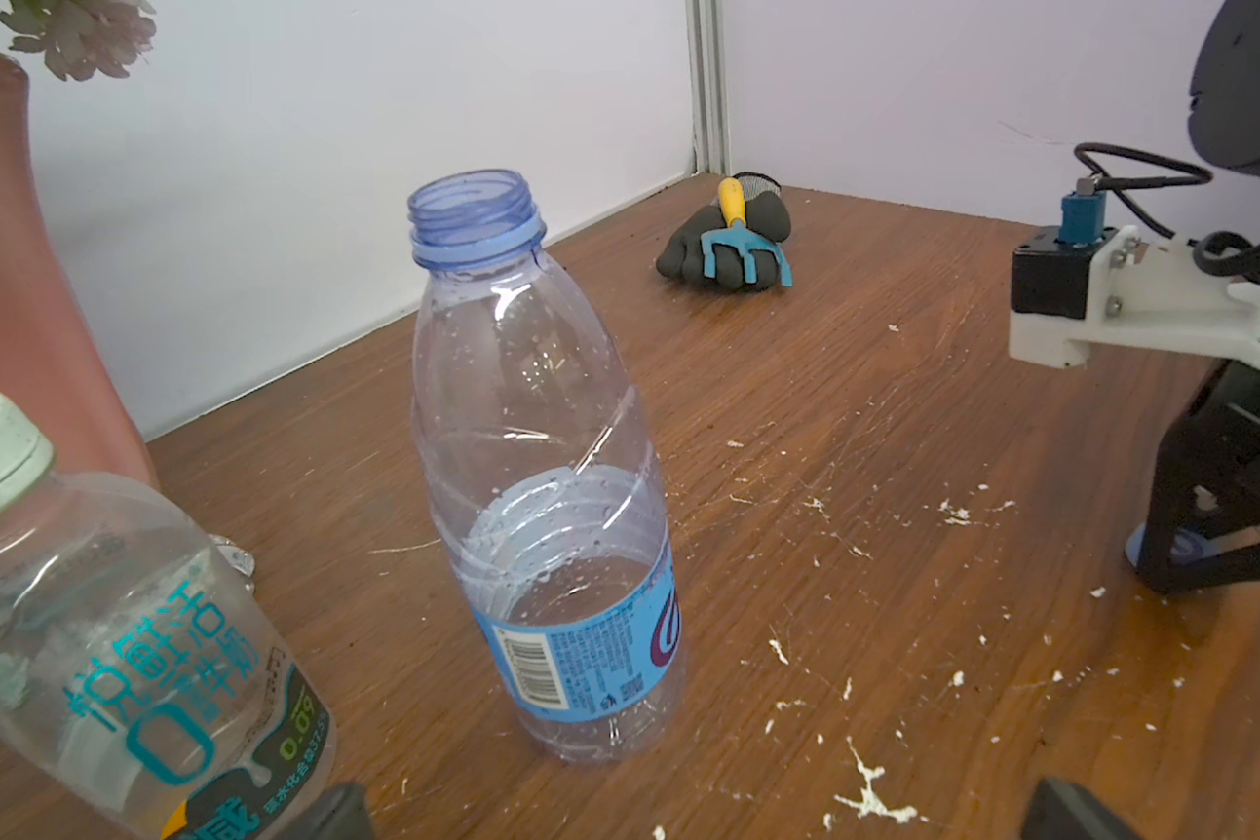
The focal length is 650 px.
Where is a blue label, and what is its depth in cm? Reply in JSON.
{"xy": [579, 669], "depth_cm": 20.9}
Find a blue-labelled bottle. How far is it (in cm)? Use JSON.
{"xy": [540, 466], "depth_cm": 17.4}
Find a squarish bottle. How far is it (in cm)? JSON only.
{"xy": [72, 604], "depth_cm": 17.3}
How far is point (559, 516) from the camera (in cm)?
17.9
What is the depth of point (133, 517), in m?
0.191
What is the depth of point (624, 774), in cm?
24.7
